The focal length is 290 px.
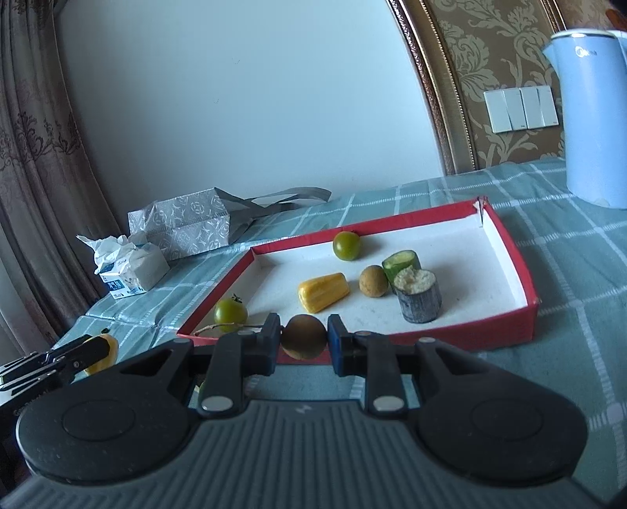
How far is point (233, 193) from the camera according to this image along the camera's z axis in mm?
858

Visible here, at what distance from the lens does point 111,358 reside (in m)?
0.20

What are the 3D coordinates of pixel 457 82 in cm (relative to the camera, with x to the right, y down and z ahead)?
(30.8, -33.1, 45.3)

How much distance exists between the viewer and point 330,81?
2.008 ft

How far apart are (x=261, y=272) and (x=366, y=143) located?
43.9 cm

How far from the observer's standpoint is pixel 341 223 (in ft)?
1.53

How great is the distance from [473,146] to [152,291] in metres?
0.70

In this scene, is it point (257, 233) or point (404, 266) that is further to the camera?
point (257, 233)

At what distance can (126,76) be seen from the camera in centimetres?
77.3

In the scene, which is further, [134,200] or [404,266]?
[134,200]

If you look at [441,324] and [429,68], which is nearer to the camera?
[441,324]

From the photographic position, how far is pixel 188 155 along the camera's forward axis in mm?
847

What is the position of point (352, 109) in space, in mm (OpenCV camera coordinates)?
(118, -330, 628)

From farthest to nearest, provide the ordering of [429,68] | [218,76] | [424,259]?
1. [218,76]
2. [429,68]
3. [424,259]

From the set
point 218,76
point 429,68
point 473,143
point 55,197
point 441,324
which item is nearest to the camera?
point 441,324

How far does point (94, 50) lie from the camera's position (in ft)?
2.45

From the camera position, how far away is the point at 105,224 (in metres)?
1.05

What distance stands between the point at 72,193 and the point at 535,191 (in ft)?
4.43

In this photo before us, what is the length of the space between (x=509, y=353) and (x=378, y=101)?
1.987 ft

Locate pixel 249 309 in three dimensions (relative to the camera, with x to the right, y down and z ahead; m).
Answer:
(-0.062, 0.069, 0.329)

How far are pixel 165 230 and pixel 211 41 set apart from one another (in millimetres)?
550

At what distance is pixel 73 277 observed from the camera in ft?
2.75

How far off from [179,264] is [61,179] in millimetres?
750
